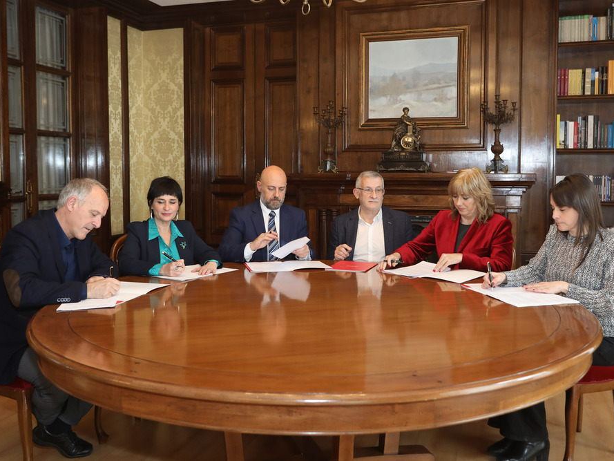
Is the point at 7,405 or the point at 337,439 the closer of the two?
the point at 337,439

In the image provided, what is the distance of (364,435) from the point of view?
8.56ft

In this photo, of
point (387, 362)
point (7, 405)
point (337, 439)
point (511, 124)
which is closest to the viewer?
point (387, 362)

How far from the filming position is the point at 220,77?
6.03 m

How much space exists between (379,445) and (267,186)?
1.70 metres

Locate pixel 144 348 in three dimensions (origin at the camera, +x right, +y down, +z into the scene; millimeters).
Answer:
(-418, 304, 1482)

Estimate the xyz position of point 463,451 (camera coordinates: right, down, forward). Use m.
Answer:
(0.66, 0.93, 2.42)

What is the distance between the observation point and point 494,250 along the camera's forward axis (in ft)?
9.53

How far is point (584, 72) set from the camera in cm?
472

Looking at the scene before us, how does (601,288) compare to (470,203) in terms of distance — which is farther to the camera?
(470,203)

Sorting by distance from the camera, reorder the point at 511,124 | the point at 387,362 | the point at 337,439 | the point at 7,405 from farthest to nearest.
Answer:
the point at 511,124 → the point at 7,405 → the point at 337,439 → the point at 387,362

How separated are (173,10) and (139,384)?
5.49 metres

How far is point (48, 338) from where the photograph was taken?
159cm

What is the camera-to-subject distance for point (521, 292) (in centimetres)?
221

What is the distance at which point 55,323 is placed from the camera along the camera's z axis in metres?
1.75

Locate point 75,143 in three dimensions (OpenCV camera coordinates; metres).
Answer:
(-2.16, -0.81, 5.38)

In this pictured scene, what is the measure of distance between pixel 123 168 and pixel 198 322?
4.60 meters

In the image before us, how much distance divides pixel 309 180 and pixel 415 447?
3043mm

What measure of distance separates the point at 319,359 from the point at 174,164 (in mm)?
5225

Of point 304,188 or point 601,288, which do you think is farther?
point 304,188

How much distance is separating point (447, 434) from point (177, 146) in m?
4.60

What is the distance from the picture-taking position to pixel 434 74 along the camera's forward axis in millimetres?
4949

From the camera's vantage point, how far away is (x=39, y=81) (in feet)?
16.2
